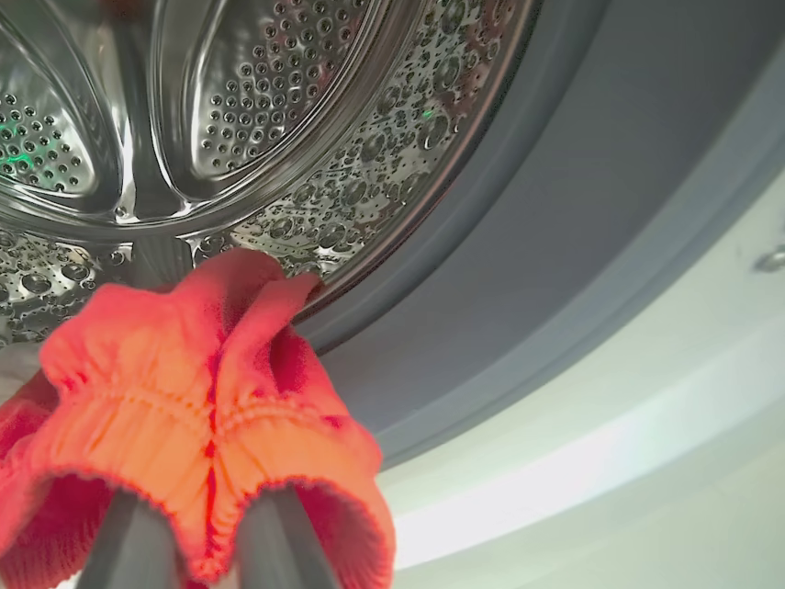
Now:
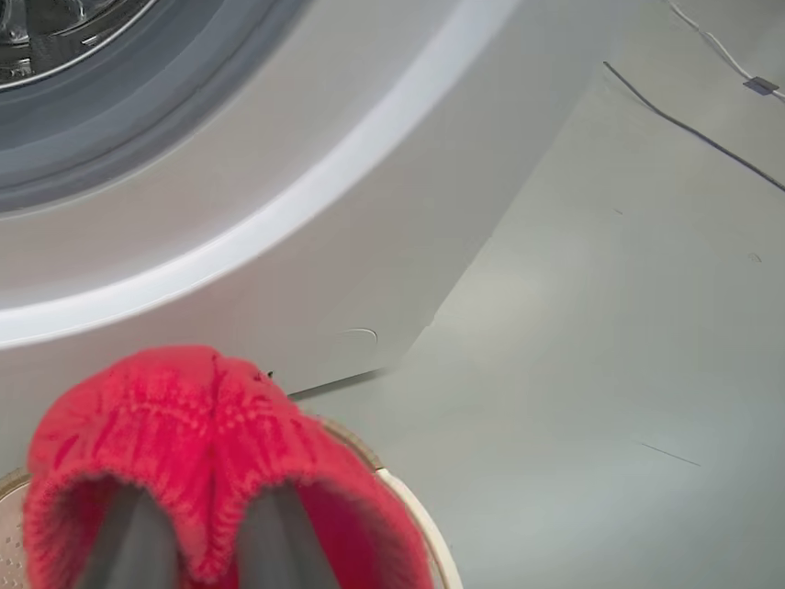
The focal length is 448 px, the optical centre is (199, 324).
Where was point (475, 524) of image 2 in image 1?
out of view
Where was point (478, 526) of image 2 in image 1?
out of view
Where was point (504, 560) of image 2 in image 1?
out of view
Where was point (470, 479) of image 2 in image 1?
out of view
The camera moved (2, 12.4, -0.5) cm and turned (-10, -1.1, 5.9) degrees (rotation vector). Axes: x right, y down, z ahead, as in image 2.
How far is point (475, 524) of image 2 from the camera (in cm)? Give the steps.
In image 1: out of view, so can't triangulate
Estimated depth ~ 45.4 cm
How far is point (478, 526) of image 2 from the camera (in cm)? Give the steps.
In image 1: out of view, so can't triangulate
Estimated depth ~ 45.4 cm
